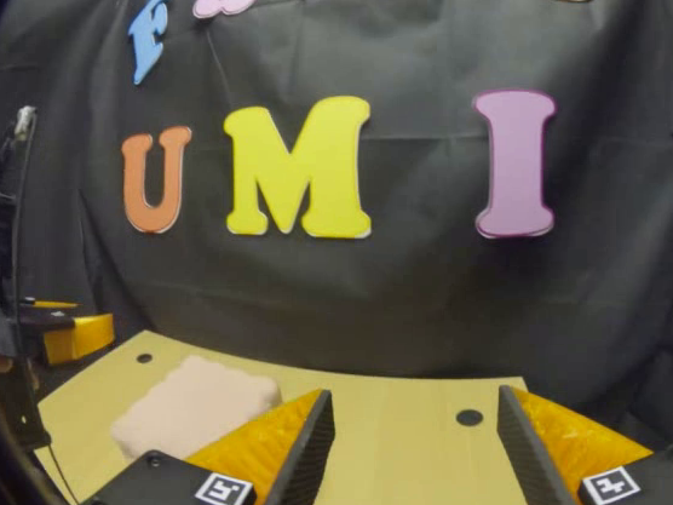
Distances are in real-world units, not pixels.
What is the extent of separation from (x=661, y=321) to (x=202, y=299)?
1135 millimetres

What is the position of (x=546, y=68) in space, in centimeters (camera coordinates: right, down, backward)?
(39.4, -41.9, -62.7)

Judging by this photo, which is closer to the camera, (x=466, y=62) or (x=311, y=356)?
(x=466, y=62)

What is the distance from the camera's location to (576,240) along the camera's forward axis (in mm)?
701

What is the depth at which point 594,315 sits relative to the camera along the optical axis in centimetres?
71.3

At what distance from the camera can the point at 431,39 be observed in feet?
2.26

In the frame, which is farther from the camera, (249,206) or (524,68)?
(249,206)

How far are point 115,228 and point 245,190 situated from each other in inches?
20.47

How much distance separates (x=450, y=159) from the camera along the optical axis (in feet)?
2.36

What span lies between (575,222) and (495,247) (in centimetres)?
18.0

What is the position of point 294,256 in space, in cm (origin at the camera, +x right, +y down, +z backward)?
(-9.1, 0.7, -86.5)

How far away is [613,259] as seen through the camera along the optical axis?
690mm

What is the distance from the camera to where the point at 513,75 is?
65.3 centimetres

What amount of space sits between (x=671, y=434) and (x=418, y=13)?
1.29 meters

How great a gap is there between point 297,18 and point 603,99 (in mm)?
702

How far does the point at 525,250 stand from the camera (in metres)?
0.73

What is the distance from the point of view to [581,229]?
2.273 ft

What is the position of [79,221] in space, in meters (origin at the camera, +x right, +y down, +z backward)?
(-0.883, -0.118, -1.134)

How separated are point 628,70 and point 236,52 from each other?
90.0cm

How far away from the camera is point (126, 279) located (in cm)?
109.5

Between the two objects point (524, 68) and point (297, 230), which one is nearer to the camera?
point (524, 68)
